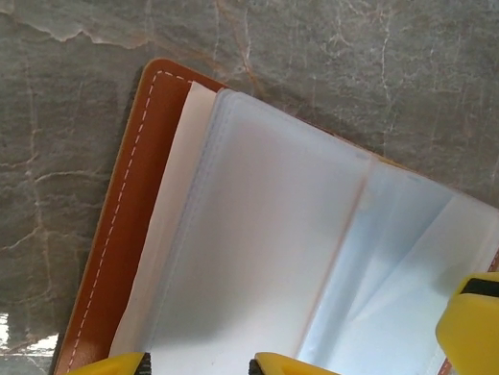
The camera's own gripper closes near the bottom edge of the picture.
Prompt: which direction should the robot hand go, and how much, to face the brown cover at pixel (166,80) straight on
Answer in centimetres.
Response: left 0.9 centimeters, up 6.4 centimeters

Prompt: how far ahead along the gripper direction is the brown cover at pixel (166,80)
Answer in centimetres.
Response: approx. 3.3 centimeters

